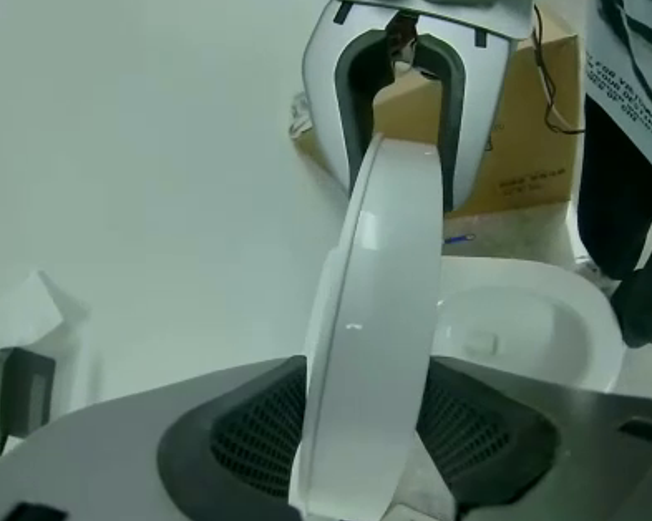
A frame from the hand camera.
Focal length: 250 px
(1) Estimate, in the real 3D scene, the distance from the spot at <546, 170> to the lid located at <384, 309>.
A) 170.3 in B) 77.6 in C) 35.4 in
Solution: C) 35.4 in
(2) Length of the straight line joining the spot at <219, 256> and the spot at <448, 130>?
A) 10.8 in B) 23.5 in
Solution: B) 23.5 in
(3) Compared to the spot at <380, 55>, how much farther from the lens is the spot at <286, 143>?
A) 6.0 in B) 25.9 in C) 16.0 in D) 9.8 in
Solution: B) 25.9 in
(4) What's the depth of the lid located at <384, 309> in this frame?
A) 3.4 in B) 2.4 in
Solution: A) 3.4 in
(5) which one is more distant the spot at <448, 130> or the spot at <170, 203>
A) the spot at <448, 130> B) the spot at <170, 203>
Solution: B) the spot at <170, 203>
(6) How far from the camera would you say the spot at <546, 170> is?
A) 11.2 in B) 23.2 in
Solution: B) 23.2 in
